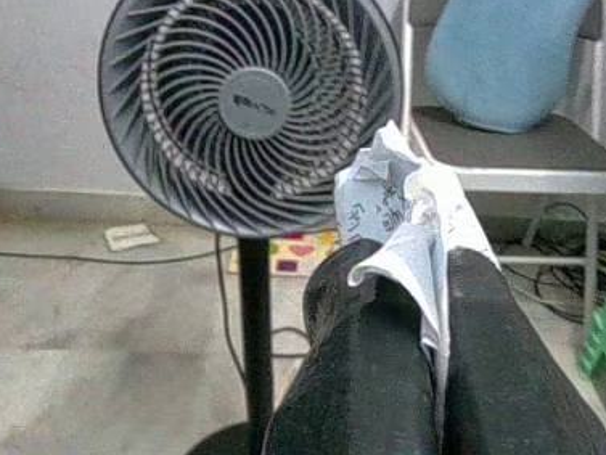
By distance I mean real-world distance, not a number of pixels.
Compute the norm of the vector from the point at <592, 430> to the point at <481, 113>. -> Straight-line distance, the point at <592, 430> to the point at <481, 113>: 121.9 centimeters.
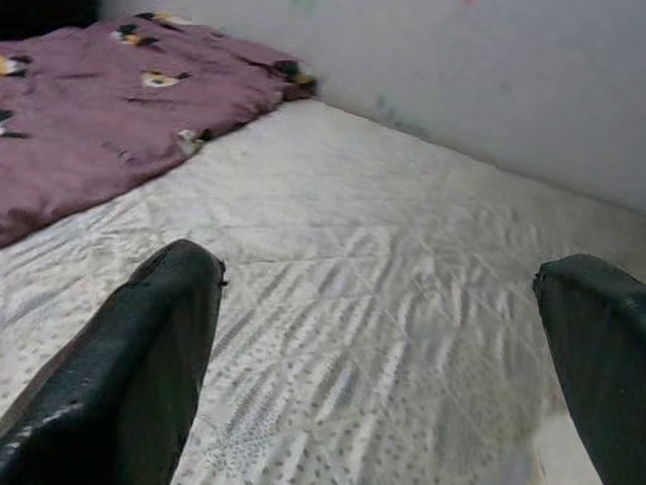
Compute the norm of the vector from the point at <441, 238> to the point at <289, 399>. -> Straight-line distance, the point at <441, 238> to the point at <289, 399>: 49.8 centimeters.
